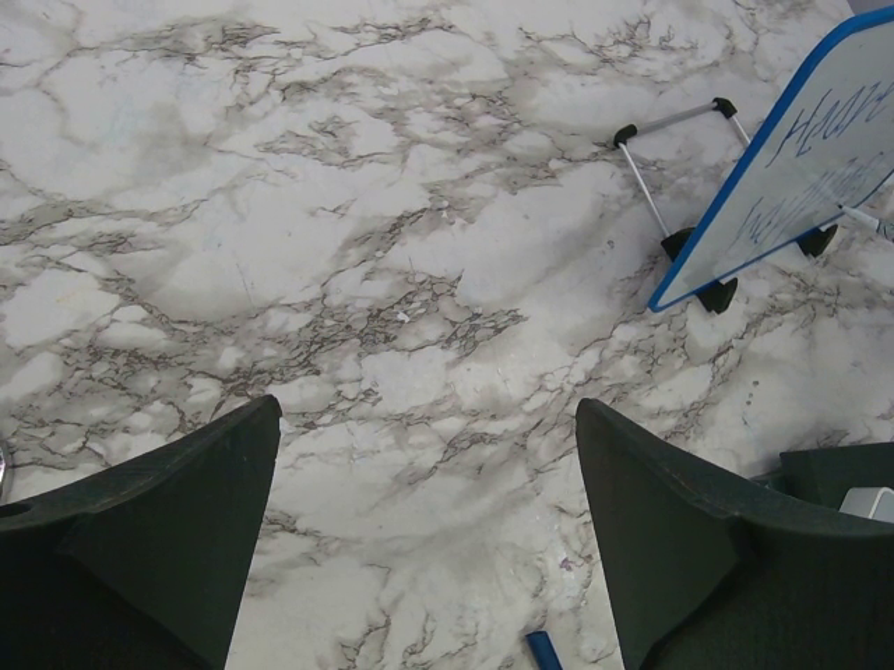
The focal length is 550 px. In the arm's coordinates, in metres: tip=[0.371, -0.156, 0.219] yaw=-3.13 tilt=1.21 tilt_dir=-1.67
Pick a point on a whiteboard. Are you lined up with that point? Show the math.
Whiteboard: at (820, 152)
Where the gripper would land if it went straight down: (341, 473)
Error right in the picture ~ 0.272 m
Error up in the picture ~ 0.194 m
Picture right, in the arm's axes = (cos(yaw), sin(yaw)) = (cos(-3.13), sin(-3.13)) = (-1.000, -0.012)
Picture up, in the arm's axes = (-sin(yaw), cos(yaw)) = (0.012, -1.000)
Move = error right * picture right + error up * picture up = 0.272 * (-1.000, -0.012) + 0.194 * (0.012, -1.000) = (-0.270, -0.197) m
Target = tip + move = (0.371, -0.156) + (-0.270, -0.197) = (0.101, -0.353) m
Length of the move = sqrt((-0.270)**2 + (-0.197)**2) = 0.334 m
Lined up (within 0.02 m)? 0.334 >= 0.02, so no
